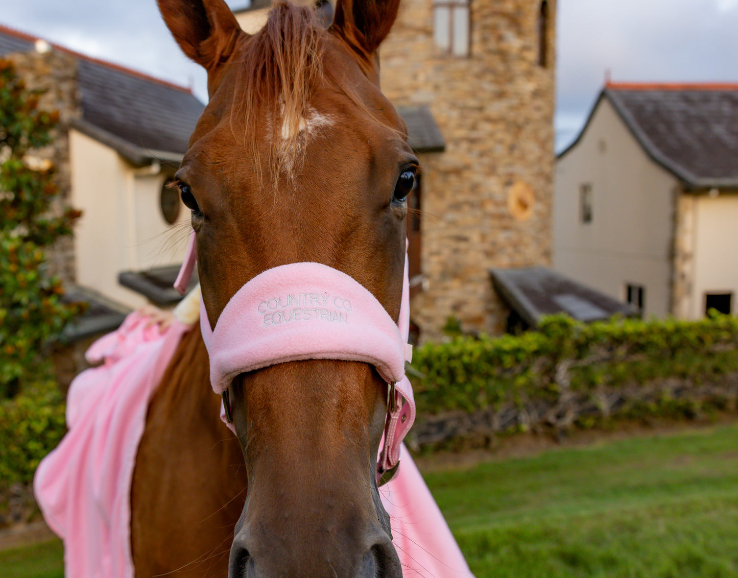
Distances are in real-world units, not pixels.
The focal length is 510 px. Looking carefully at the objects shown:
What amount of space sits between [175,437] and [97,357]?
1.85 metres

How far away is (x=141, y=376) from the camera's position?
7.73 feet

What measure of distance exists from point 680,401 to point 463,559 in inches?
321

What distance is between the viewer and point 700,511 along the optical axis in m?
5.27

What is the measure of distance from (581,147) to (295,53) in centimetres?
1878

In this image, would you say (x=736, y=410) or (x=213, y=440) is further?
(x=736, y=410)

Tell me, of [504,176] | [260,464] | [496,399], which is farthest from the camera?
[504,176]

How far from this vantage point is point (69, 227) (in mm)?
6703

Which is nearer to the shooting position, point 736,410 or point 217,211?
point 217,211

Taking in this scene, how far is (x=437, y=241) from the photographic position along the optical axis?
11.3 metres

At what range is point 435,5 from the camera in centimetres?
1086

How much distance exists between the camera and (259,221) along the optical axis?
124cm

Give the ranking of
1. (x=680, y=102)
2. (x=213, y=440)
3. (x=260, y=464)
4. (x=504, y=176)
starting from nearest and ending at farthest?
(x=260, y=464) < (x=213, y=440) < (x=504, y=176) < (x=680, y=102)

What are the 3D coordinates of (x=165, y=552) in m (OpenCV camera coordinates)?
(-0.73, 0.94, 1.82)

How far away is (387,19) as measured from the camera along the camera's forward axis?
1745 mm

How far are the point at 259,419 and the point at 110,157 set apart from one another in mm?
9519

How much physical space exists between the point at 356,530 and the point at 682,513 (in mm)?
5630

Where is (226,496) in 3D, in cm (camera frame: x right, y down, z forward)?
(-49, 71, 174)

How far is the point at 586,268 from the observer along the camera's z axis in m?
17.7

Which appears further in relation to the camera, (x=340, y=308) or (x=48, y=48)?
(x=48, y=48)

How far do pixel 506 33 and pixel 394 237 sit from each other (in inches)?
450

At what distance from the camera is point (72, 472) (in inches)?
102

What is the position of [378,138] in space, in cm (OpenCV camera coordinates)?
(2, -40, 135)
